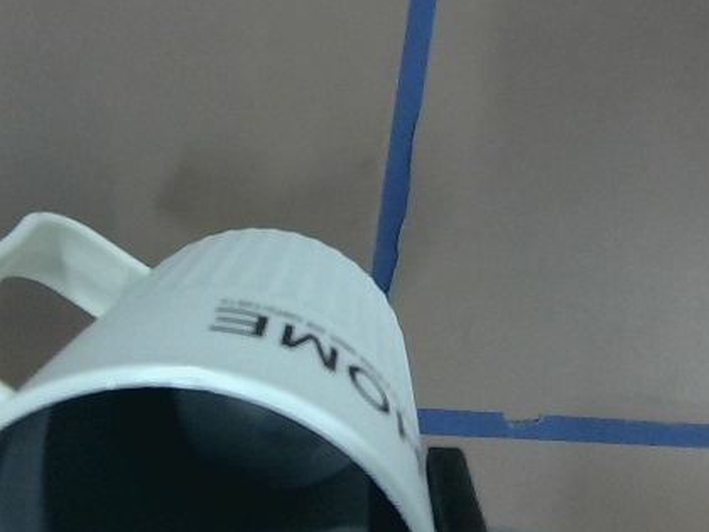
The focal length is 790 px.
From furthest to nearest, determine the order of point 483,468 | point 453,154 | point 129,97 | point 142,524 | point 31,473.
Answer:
point 483,468 > point 453,154 > point 129,97 > point 142,524 > point 31,473

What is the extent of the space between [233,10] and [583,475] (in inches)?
8.93

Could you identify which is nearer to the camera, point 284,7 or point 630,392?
point 284,7

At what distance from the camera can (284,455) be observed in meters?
0.23

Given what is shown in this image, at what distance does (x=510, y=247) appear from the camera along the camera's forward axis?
0.30 metres

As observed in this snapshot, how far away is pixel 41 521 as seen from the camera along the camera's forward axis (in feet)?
0.57

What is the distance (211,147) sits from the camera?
0.27 m

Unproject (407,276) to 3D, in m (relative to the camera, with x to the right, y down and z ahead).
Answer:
(0.020, 0.004, 0.295)

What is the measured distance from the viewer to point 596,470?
0.33 metres

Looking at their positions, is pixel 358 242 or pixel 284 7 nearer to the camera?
pixel 284 7

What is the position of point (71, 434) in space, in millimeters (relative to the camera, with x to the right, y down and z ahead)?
(-68, 40, 193)

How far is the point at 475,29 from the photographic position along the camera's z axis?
0.921ft

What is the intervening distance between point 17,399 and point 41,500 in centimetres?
6.1

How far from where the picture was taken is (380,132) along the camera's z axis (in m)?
0.28

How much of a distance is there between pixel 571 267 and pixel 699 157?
67 mm

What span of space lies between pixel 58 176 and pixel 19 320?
5.1 cm

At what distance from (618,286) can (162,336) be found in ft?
0.74

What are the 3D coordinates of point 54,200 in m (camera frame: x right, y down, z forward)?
(-0.101, -0.022, 0.267)

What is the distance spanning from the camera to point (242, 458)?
231mm

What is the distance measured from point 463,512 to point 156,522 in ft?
0.32

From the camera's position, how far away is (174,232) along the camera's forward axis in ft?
0.91

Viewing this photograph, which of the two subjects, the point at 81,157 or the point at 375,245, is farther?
the point at 375,245

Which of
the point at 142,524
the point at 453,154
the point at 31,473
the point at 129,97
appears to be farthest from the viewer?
the point at 453,154
